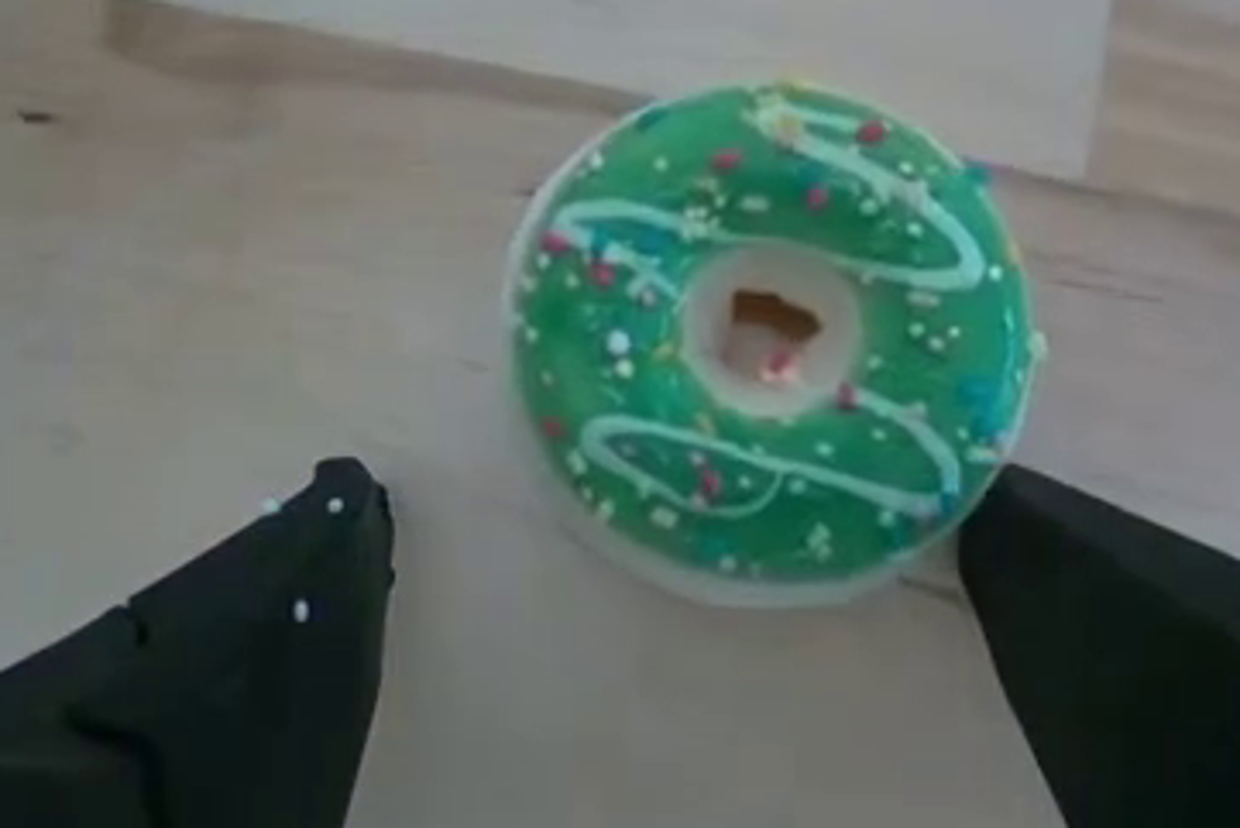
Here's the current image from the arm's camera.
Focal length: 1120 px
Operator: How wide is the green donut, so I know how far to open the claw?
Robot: Roughly 1.7 inches.
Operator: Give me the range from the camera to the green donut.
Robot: It's roughly 3.6 inches from the lens.
